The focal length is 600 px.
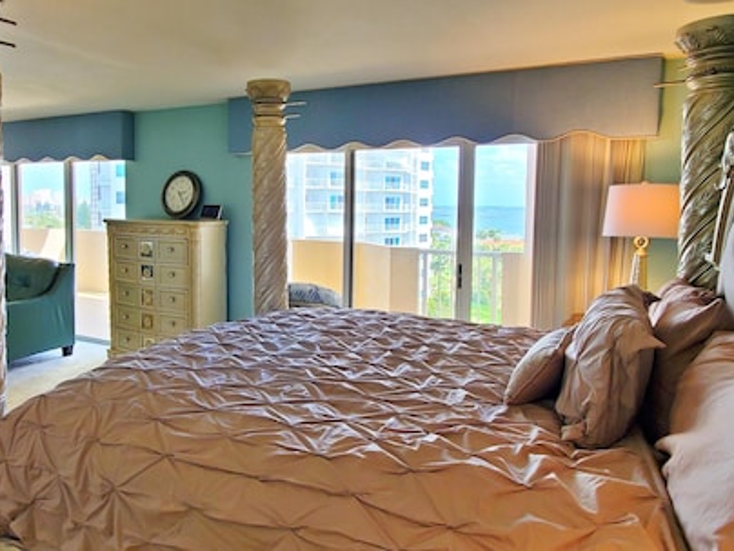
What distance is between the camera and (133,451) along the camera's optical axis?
5.15 ft

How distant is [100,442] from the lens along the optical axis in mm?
1617

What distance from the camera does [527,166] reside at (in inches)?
167

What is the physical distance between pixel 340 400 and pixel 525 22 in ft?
7.14

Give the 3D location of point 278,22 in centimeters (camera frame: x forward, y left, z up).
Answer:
(291, 43, 123)

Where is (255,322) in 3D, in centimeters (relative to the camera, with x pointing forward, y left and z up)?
(294, 56, -23)

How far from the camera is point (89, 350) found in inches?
219

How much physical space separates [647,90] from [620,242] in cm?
91

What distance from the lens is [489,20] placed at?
299cm

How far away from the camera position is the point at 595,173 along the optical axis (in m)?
3.98

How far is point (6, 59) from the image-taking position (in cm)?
349

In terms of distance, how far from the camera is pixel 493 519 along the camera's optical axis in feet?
4.28

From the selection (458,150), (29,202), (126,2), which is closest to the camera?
(126,2)

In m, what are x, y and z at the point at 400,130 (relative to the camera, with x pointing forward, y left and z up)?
(4.37, -0.23, 1.04)

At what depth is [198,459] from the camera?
151cm

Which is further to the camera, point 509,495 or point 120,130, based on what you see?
point 120,130

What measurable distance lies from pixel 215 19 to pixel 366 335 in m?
1.68

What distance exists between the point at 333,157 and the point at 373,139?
0.57m

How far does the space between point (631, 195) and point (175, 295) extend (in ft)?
11.3

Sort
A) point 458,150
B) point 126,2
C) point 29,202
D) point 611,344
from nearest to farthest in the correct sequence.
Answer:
point 611,344 → point 126,2 → point 458,150 → point 29,202

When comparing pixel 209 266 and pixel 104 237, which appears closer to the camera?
pixel 209 266

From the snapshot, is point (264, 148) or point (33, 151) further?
point (33, 151)

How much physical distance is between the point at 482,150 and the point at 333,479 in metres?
3.37
